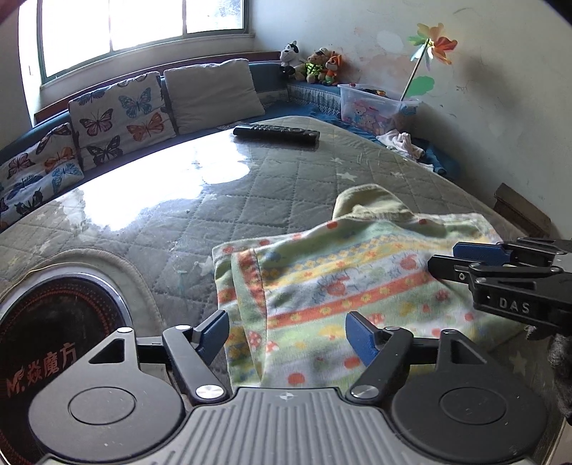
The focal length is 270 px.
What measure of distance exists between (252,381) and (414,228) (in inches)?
8.36

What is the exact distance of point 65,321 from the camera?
0.594 feet

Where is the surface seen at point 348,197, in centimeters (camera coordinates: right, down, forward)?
(6.5, -5.7, 27.9)

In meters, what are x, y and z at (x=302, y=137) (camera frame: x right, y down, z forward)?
(0.025, -0.202, 0.446)

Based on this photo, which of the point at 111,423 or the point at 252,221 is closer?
the point at 111,423

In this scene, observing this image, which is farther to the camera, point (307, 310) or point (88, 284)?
point (88, 284)

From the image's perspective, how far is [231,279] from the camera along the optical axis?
212 mm

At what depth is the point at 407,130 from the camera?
1.274 meters

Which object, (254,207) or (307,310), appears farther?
(254,207)

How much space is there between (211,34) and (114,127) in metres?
1.565

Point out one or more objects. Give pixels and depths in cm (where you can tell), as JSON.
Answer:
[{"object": "round cooker plate", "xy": [54, 322]}, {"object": "black remote", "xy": [275, 133], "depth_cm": 45.5}]

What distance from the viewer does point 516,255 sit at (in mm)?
158

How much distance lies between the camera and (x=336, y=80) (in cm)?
160.5

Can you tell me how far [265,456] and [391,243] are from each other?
208 millimetres

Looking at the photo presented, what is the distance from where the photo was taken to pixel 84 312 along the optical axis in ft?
0.628

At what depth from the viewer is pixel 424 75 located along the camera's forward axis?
997 mm

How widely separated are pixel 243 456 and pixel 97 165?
166.5 centimetres

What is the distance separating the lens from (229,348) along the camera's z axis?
169 millimetres
